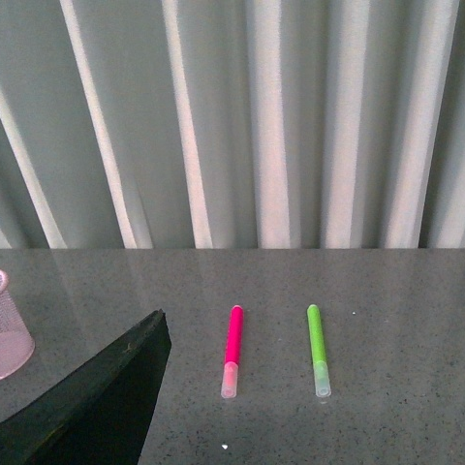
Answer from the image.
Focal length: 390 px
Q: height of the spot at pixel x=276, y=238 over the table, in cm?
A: 1.7 cm
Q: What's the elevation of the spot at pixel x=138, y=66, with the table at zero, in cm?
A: 29.3 cm
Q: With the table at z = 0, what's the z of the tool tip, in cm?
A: 26.8 cm
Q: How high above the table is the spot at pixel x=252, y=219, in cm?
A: 3.9 cm
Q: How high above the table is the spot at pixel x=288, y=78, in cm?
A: 27.8 cm
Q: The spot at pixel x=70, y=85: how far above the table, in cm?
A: 26.8 cm
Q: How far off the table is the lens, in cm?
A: 33.6 cm
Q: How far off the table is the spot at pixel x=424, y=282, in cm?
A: 0.0 cm
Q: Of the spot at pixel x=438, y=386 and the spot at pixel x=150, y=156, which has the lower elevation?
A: the spot at pixel x=438, y=386
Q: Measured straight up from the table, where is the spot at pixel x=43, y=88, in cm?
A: 26.8 cm
